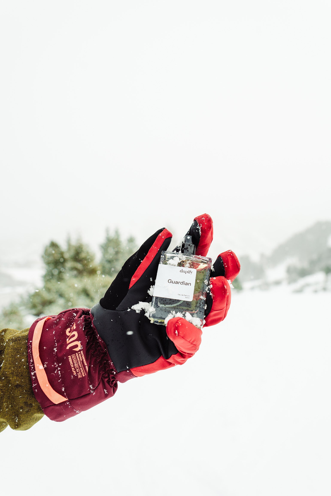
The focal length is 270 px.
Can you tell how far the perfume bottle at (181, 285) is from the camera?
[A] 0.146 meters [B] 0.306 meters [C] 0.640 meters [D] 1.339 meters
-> B
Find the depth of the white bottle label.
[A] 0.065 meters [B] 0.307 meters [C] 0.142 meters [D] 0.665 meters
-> B
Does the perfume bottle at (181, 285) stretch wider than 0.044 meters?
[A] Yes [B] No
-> A
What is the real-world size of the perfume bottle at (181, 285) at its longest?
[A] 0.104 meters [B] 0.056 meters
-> A
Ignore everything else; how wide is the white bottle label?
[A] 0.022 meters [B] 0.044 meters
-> B
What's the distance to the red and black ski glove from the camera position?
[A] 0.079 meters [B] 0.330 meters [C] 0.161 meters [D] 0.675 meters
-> B
